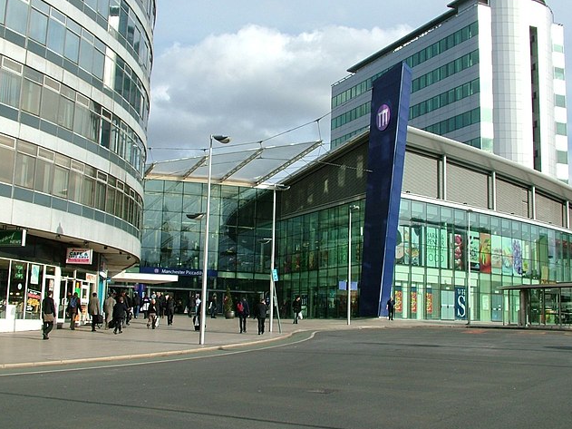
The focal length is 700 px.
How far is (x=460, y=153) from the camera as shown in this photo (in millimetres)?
56433

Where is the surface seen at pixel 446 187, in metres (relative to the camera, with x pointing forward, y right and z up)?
(56.23, 12.94, 2.19)

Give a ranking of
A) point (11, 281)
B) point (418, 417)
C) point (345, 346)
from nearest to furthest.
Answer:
point (418, 417)
point (345, 346)
point (11, 281)

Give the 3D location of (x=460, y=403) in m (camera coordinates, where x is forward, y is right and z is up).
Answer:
(11.23, 2.79, -3.02)

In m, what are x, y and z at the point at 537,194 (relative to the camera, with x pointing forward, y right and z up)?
(66.35, 23.95, 1.90)

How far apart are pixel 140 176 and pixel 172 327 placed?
8831 millimetres

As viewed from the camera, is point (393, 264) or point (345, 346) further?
point (393, 264)

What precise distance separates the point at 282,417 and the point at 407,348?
14.6 meters

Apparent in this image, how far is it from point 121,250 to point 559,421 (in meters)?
28.8

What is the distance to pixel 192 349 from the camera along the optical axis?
893 inches

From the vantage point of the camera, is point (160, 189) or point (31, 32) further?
point (160, 189)

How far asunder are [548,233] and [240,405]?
199ft

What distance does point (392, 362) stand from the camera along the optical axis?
61.2 ft

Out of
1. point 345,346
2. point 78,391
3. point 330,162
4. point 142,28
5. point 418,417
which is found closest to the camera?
point 418,417

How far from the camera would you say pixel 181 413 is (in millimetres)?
9982

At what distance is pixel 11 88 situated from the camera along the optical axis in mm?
26526

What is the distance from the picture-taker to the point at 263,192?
71.1m

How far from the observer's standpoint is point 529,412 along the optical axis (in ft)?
34.0

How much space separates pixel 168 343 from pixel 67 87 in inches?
470

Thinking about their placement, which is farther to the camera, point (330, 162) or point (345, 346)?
point (330, 162)

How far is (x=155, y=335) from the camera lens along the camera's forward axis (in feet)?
97.7

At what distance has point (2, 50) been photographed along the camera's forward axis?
2602cm

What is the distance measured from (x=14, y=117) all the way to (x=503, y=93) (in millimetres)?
59541
